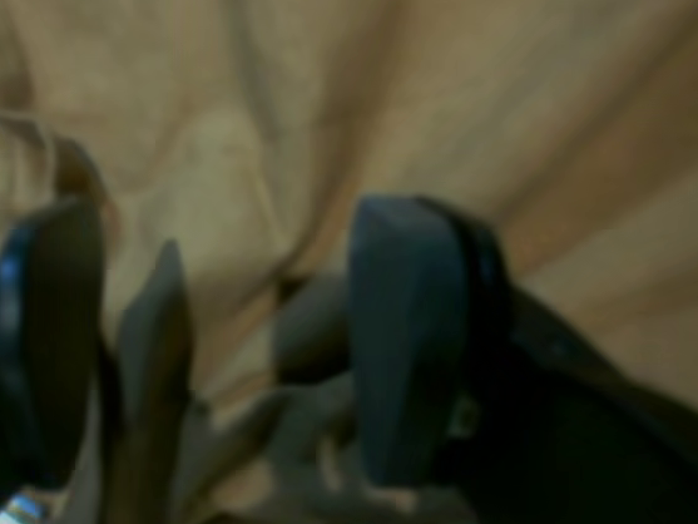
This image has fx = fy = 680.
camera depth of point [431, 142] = 0.170 m
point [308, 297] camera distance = 0.171 m
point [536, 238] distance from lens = 0.168 m
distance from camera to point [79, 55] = 0.174 m
